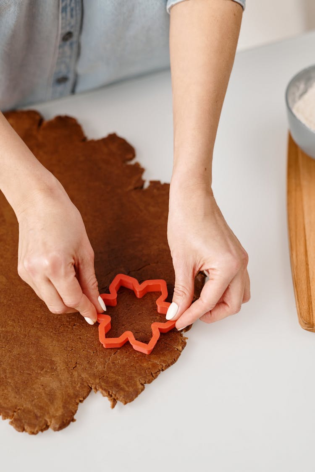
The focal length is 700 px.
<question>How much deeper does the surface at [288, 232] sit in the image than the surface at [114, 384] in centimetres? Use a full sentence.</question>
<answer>From the camera, the surface at [288, 232] is more distant than the surface at [114, 384] by 11.8 cm.</answer>
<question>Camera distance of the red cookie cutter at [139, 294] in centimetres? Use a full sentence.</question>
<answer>The camera is separated from the red cookie cutter at [139, 294] by 74.1 cm.</answer>
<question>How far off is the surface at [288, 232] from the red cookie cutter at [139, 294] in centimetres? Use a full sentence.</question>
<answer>The distance of the red cookie cutter at [139, 294] from the surface at [288, 232] is about 19.3 cm.</answer>
